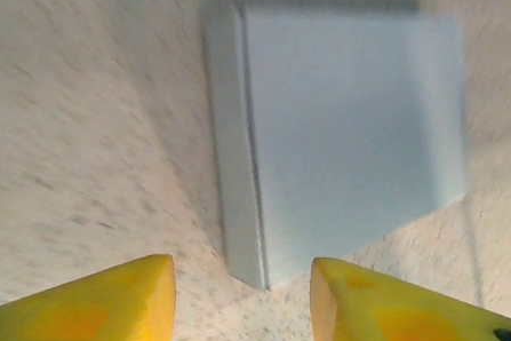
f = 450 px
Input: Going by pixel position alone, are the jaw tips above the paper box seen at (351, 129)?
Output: No.
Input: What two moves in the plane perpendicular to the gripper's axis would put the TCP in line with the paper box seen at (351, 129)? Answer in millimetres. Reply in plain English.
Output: Move the gripper 58 millimeters right and 42 millimeters down.
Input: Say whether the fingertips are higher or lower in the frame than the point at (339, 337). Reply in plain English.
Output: In the frame, the fingertips appear higher than the point at (339, 337).
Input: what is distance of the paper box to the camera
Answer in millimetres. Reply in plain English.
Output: Looks like 239 millimeters.
